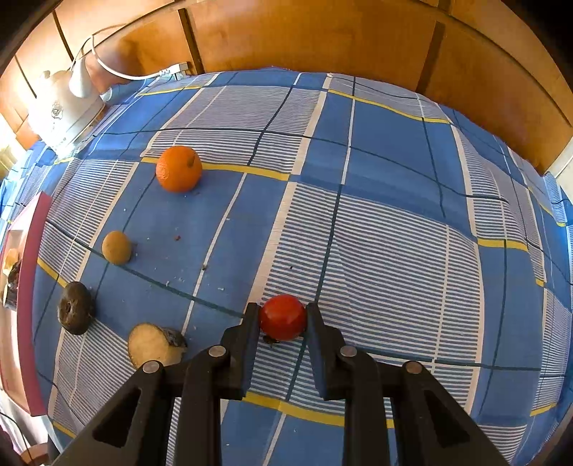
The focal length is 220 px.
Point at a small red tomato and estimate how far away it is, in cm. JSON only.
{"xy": [282, 317], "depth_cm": 10.9}
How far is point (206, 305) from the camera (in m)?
0.133
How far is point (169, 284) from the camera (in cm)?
14.0
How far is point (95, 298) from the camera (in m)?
0.135
